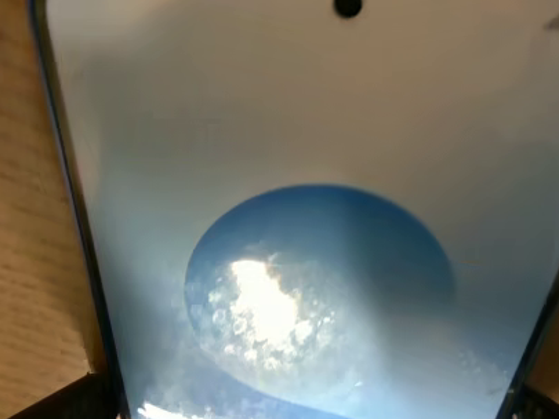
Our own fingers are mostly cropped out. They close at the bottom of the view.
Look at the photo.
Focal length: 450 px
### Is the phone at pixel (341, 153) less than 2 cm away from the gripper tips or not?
no

